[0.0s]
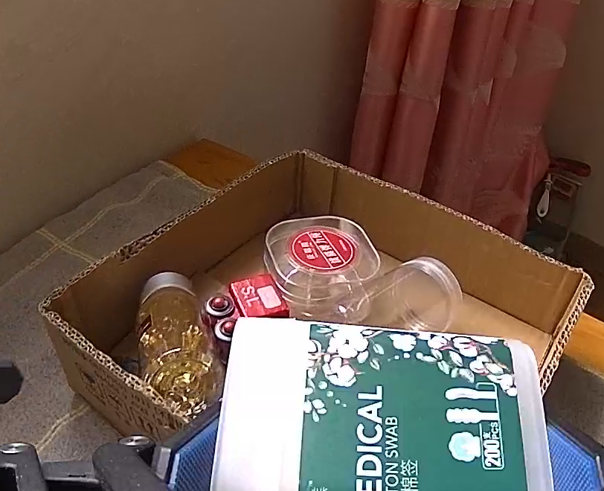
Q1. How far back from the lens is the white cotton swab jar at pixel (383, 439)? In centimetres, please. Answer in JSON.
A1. {"answer_cm": 10.9}

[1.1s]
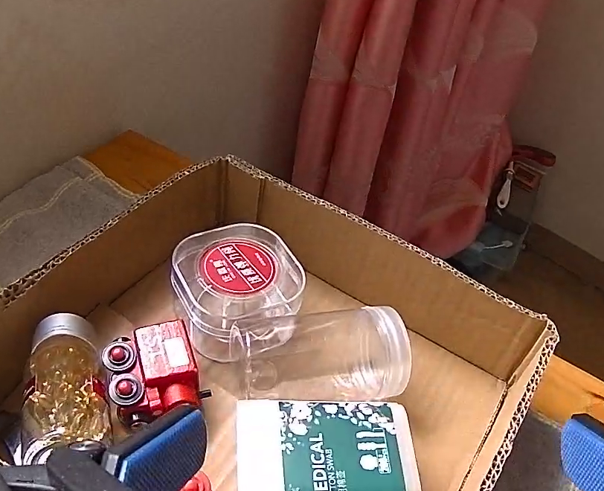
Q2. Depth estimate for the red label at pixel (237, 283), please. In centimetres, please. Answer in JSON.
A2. {"answer_cm": 31.8}

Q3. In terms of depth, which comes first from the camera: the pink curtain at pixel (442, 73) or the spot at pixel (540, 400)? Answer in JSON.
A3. {"answer": "spot at pixel (540, 400)"}

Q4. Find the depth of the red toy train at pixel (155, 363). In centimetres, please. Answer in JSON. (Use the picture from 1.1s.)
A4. {"answer_cm": 27.8}

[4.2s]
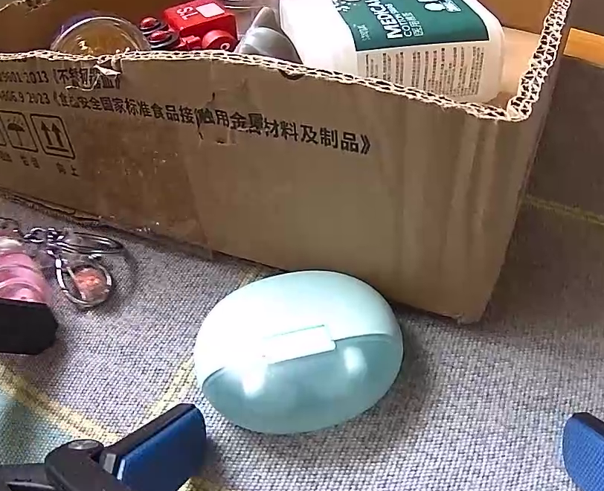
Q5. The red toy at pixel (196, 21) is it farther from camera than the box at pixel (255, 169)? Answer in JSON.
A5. {"answer": true}

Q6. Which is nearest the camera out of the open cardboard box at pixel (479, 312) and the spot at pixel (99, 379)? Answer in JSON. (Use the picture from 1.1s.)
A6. {"answer": "spot at pixel (99, 379)"}

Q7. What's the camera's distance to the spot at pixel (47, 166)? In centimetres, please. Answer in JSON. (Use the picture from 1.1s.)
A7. {"answer_cm": 46.9}

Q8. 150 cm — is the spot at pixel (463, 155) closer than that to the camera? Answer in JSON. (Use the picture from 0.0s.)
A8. {"answer": true}

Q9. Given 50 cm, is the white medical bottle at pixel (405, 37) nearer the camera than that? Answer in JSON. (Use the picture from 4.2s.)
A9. {"answer": true}

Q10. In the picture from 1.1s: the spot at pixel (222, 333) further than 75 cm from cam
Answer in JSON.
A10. {"answer": false}

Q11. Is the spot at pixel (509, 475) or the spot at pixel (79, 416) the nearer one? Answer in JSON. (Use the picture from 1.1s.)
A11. {"answer": "spot at pixel (79, 416)"}

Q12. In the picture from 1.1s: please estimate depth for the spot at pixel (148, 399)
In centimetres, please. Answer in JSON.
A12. {"answer_cm": 26.8}

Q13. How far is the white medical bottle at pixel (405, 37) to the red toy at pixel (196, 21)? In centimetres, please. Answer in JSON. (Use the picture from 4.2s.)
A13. {"answer_cm": 11.3}

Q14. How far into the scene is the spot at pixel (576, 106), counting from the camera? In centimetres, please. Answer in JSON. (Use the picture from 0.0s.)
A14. {"answer_cm": 118.5}

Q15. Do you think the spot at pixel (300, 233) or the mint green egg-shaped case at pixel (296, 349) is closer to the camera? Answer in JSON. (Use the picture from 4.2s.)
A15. {"answer": "mint green egg-shaped case at pixel (296, 349)"}

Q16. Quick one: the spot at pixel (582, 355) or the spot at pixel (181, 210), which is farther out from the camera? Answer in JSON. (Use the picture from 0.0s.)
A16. {"answer": "spot at pixel (181, 210)"}

